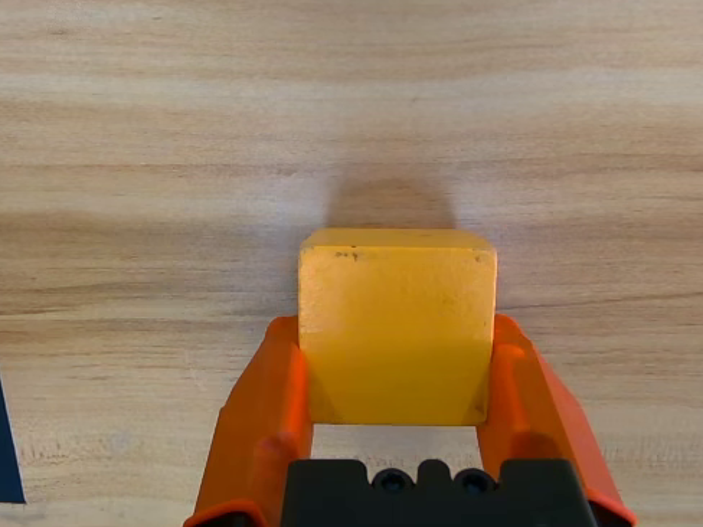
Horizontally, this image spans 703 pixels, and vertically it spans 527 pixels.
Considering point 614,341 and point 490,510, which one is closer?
point 490,510

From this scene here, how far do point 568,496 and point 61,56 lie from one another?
0.159 metres

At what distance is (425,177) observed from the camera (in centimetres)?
15.9

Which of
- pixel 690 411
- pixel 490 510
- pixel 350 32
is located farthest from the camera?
pixel 690 411

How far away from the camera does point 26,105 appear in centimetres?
15.8

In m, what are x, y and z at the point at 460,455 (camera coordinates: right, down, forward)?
(0.036, 0.063, 0.179)

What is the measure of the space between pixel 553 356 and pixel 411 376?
71mm

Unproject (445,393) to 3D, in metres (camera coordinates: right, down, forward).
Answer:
(0.020, 0.028, 0.119)

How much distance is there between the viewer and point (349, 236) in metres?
0.130

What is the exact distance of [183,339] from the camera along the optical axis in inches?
6.79

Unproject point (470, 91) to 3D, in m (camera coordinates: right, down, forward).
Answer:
(0.032, -0.046, 0.153)

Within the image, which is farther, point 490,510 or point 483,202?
point 483,202

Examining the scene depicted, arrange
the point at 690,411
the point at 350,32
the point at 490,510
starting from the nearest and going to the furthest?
1. the point at 490,510
2. the point at 350,32
3. the point at 690,411

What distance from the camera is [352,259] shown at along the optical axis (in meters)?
0.116

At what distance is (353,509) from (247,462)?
28 mm

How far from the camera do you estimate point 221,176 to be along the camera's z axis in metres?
0.161

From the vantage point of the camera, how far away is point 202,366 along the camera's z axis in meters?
0.174

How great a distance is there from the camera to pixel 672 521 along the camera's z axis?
7.20 inches

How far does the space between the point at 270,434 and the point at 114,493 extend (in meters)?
0.121

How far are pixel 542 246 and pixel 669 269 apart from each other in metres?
0.039

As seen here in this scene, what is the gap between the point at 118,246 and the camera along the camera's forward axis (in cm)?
16.6

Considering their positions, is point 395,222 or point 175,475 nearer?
point 395,222

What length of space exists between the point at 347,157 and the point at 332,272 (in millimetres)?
53
